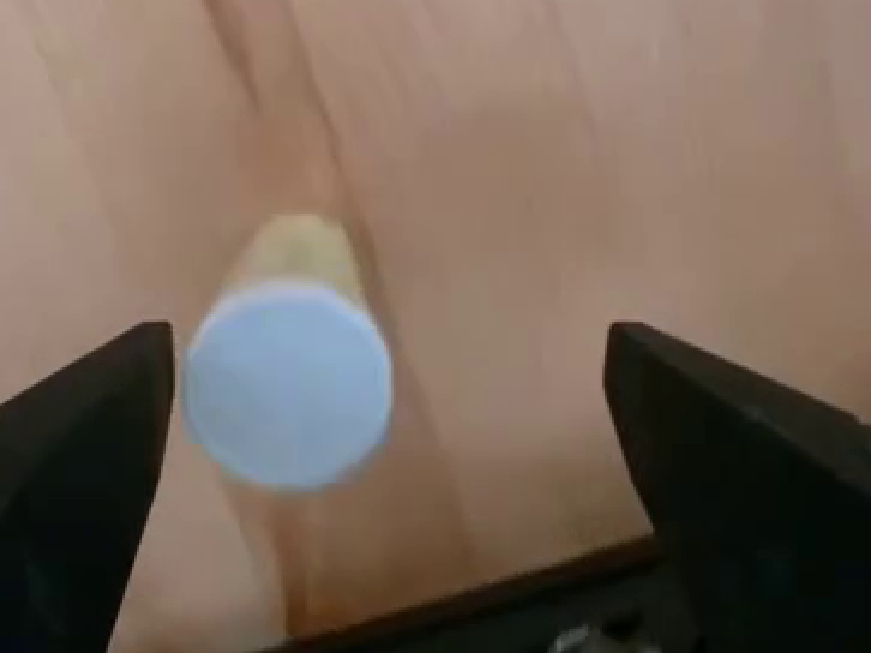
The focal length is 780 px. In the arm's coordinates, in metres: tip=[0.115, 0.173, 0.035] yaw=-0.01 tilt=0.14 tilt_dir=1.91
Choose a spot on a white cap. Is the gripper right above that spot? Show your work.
White cap: at (291, 380)
Spot straight below the gripper: (404, 268)
Gap right in the picture ≈ -0.015 m
Gap up in the picture ≈ 0.003 m
Picture right, in the arm's axes = (cos(yaw), sin(yaw)) = (cos(-0.01), sin(-0.01)) = (1.000, -0.010)
Picture up, in the arm's axes = (-sin(yaw), cos(yaw)) = (0.010, 1.000)
Move = gap right × picture right + gap up × picture up = -0.015 × (1.000, -0.010) + 0.003 × (0.010, 1.000) = (-0.015, 0.003) m
Target = tip + move = (0.115, 0.173) + (-0.015, 0.003) = (0.100, 0.176) m
Length of the move = √((-0.015)² + 0.003²) = 0.015 m
Lined up (within 0.02 m)? 0.015 < 0.02, so yes
